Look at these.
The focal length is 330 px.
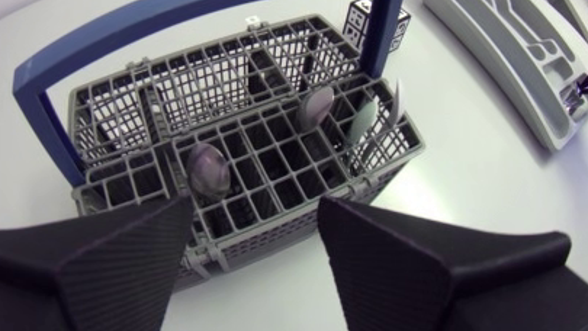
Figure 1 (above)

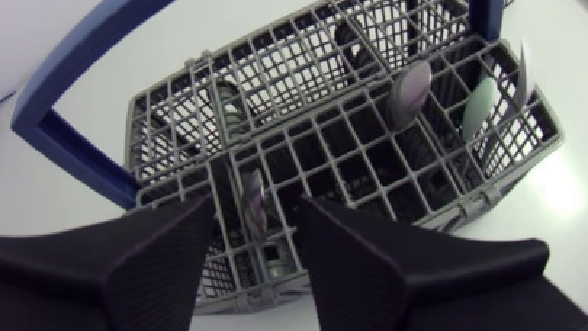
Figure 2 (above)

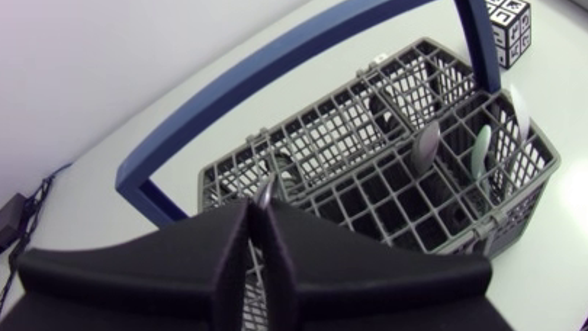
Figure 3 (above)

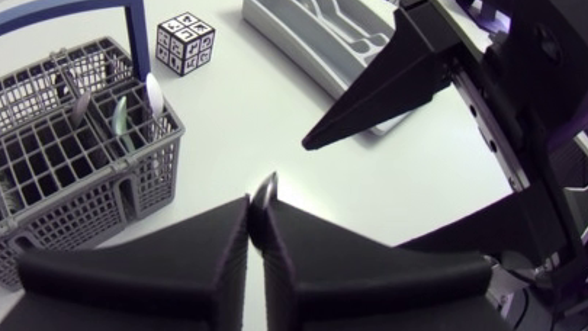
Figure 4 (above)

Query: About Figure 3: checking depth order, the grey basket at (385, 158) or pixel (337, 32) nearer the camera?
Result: Pixel (337, 32).
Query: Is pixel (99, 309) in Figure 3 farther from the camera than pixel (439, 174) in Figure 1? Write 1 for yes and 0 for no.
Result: 0
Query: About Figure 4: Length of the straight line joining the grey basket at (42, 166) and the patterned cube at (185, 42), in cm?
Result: About 26.6 centimetres.
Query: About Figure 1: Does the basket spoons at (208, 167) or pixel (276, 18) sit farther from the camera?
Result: Pixel (276, 18).
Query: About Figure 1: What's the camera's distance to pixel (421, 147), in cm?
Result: About 21.1 centimetres.
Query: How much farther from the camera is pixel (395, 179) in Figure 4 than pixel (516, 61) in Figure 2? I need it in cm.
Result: 32.6 centimetres.
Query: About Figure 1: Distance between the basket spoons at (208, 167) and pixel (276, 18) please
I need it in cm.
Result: About 33.1 centimetres.
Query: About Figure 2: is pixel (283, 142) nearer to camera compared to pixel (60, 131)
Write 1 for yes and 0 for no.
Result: 0
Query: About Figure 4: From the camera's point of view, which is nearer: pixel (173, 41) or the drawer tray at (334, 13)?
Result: Pixel (173, 41).
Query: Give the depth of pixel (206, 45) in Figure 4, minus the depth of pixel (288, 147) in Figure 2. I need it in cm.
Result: 28.1 centimetres.
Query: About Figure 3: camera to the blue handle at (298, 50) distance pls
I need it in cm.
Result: About 12.4 centimetres.
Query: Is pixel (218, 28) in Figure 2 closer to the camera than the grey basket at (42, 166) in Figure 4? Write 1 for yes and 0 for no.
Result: 0
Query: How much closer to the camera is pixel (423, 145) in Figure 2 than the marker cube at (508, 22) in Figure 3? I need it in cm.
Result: 13.2 centimetres.
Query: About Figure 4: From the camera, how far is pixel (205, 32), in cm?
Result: About 41.6 centimetres.
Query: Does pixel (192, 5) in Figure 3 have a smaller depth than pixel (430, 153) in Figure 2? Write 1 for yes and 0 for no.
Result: 0
